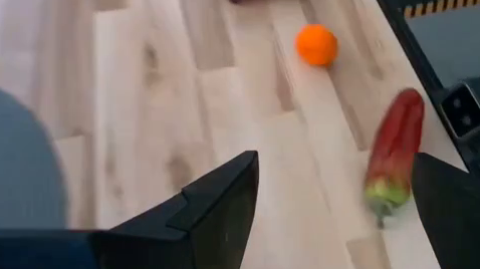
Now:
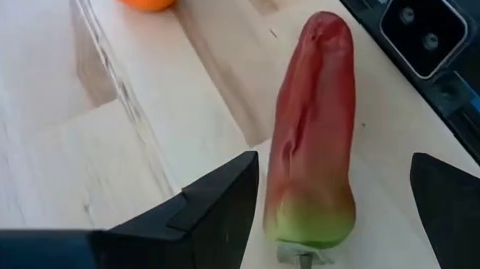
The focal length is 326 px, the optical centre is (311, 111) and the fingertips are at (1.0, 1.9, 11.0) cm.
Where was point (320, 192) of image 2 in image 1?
[397, 179]
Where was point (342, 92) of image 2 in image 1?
[414, 135]
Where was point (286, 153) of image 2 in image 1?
[383, 158]
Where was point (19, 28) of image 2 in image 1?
[249, 61]
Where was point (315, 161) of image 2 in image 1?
[396, 165]
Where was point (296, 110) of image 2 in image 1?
[390, 139]
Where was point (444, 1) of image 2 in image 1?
[477, 102]
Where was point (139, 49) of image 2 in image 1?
[307, 85]
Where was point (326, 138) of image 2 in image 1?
[403, 155]
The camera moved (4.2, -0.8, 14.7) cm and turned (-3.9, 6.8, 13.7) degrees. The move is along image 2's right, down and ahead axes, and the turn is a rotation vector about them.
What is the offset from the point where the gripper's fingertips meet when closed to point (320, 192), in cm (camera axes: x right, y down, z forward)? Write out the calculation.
Same point in image 1: (397, 179)
Lens distortion: small
Corrected for the turn = (397, 179) rotated by (3.9, -6.8, -13.7) degrees = (367, 138)
Disparity in y = 138 - 192 = -54 px
Pixels from centre = 138 - 111 = 27 px
Depth = (focal length * move down - pixels from centre * move ahead) / disparity = (326 * (-0.8) - 27 * 14.7) / (-54) = (-260.8 - 396.9) / (-54) = -657.7 / (-54) = 12.2 cm
Right of the camera = (x - centre x) * depth / focal length = (320 - 311) * 12.2 / 326 = 0.3 cm
Down from the camera = (y - centre y) * depth / focal length = (192 - 111) * 12.2 / 326 = 3.0 cm
From the fingertips = (right, down, depth) - fingertips = (0.3, 3.0, 12.2) - (1.0, 1.9, 11.0) = (-0.7, 1.1, 1.2) cm
Would the fingertips close on that exact spot? maybe
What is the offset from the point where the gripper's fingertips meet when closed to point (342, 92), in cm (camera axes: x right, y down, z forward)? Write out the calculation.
Same point in image 1: (414, 135)
Lens distortion: small
Corrected for the turn = (414, 135) rotated by (3.9, -6.8, -13.7) degrees = (373, 93)
Disparity in x = 373 - 342 = 31 px
Pixels from centre = 373 - 311 = 62 px
Depth = (focal length * move right - pixels from centre * move ahead) / disparity = (326 * 4.2 - 62 * 14.7) / 31 = (1369.2 - 911.4) / 31 = 457.8 / 31 = 14.8 cm
Right of the camera = (x - centre x) * depth / focal length = (342 - 311) * 14.8 / 326 = 1.4 cm
Down from the camera = (y - centre y) * depth / focal length = (92 - 111) * 14.8 / 326 = -0.9 cm
From the fingertips = (right, down, depth) - fingertips = (1.4, -0.9, 14.8) - (1.0, 1.9, 11.0) = (0.4, -2.8, 3.8) cm
Would the fingertips close on that exact spot? no
